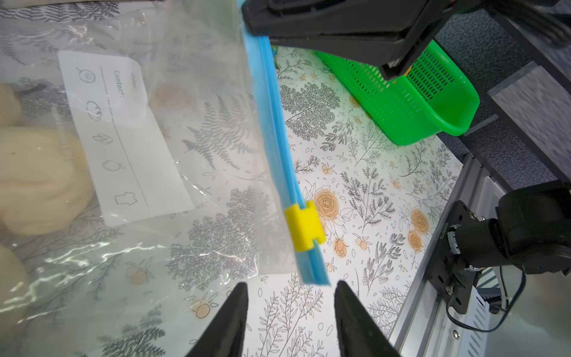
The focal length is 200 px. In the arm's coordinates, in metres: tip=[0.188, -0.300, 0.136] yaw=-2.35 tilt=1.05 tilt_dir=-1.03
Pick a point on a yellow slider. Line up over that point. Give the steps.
Yellow slider: pixel (304, 225)
Where the gripper would land: (239, 297)
Gap right in the picture ≈ -0.001 m
Gap up in the picture ≈ 0.023 m
Picture right, in the arm's axes = (cos(yaw), sin(yaw)) = (cos(-2.35), sin(-2.35)) = (-0.703, -0.711)
Picture up, in the arm's axes = (-sin(yaw), cos(yaw)) = (0.711, -0.703)
Move = gap right × picture right + gap up × picture up = -0.001 × (-0.703, -0.711) + 0.023 × (0.711, -0.703) = (0.017, -0.015) m
Goal = tip + move = (0.188, -0.300) + (0.017, -0.015) = (0.205, -0.315) m
Length of the move = √(0.017² + (-0.015)²) = 0.023 m
Already lined up (within 0.02 m)? 0.023 ≥ 0.02, so no
